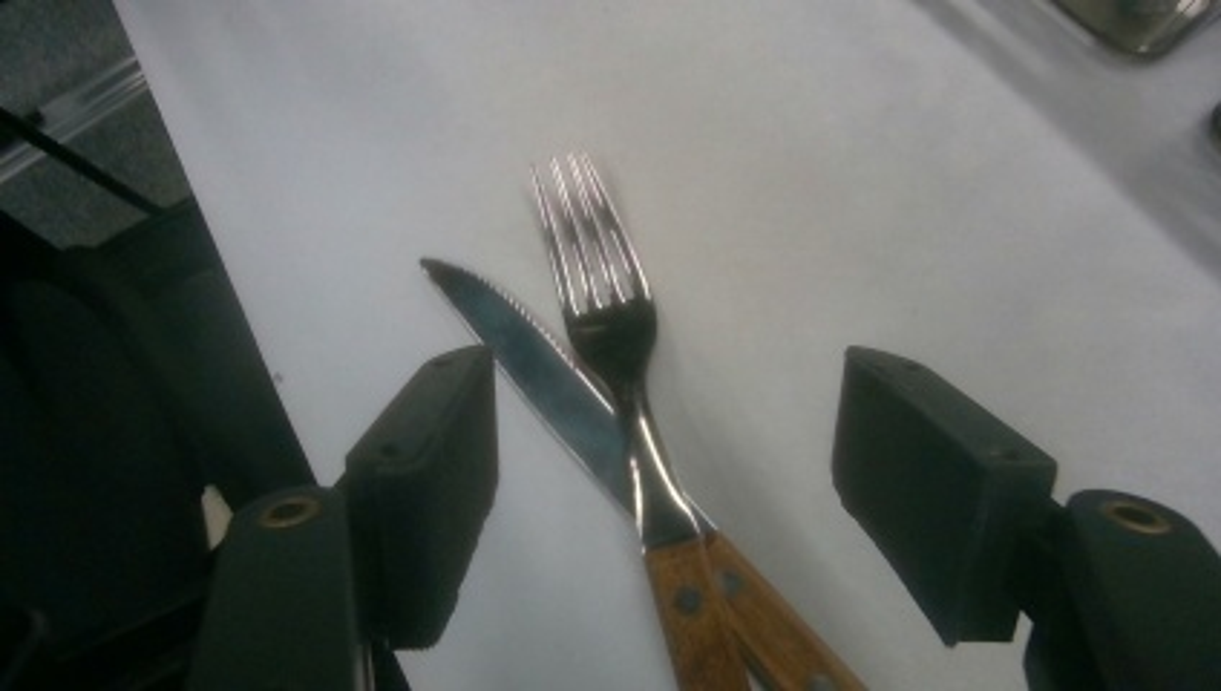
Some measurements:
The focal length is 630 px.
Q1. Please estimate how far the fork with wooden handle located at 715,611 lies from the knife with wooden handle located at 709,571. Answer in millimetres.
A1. 8 mm

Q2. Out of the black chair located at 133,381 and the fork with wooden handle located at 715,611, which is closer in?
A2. the fork with wooden handle

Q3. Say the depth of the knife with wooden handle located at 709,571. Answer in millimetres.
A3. 130 mm

